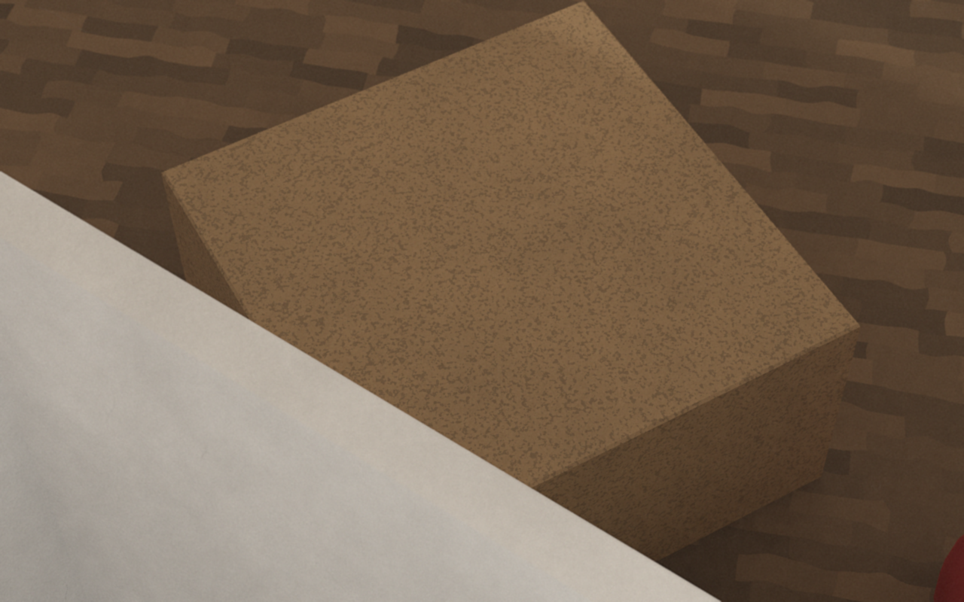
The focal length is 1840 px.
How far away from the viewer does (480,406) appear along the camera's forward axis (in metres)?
0.483

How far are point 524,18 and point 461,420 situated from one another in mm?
244

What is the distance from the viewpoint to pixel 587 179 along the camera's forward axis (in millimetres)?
529

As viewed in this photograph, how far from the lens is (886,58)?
66.7cm

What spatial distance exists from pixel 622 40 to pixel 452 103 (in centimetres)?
14.5

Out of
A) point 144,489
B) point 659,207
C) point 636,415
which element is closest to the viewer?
point 144,489

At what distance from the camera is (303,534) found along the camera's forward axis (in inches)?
13.72

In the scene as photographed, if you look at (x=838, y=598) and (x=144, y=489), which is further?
(x=838, y=598)

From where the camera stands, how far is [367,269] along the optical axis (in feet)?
1.675

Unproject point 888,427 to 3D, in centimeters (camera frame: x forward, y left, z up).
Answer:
(57.2, -12.6, -3.9)

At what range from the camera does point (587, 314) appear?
500mm

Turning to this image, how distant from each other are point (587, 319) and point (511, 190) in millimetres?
50

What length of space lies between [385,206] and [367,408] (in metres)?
0.215

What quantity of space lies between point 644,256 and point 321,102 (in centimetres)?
18.7

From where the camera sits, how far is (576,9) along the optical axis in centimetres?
57.1

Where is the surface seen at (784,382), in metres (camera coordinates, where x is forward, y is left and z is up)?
(0.499, -0.082, -0.022)

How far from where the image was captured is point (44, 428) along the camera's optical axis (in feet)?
1.308

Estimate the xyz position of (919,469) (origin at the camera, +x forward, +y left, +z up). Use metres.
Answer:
(0.562, -0.134, -0.052)

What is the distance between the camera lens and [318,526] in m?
0.341

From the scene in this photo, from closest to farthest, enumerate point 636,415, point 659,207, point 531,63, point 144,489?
point 144,489
point 636,415
point 659,207
point 531,63

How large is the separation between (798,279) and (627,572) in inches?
8.93

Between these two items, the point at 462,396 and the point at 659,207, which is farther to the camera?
the point at 659,207

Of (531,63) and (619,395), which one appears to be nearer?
(619,395)
